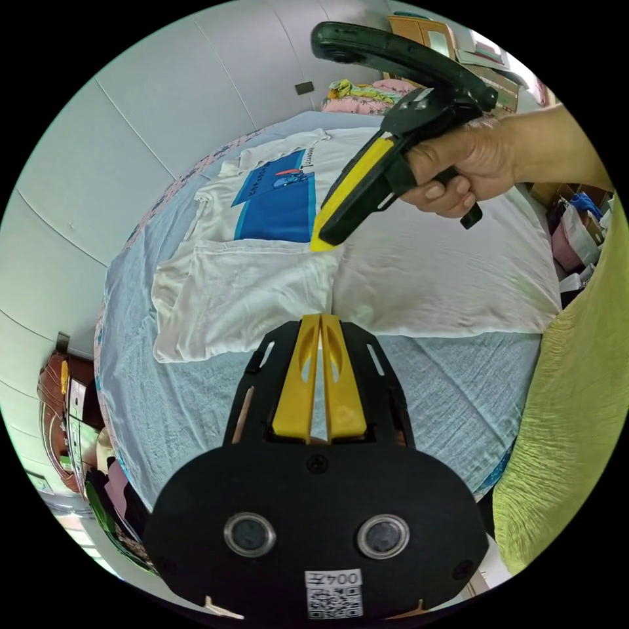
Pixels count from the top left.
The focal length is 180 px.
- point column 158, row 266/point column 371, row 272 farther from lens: point column 158, row 266
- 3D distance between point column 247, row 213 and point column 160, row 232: 34.1cm
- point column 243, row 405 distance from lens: 6.6cm
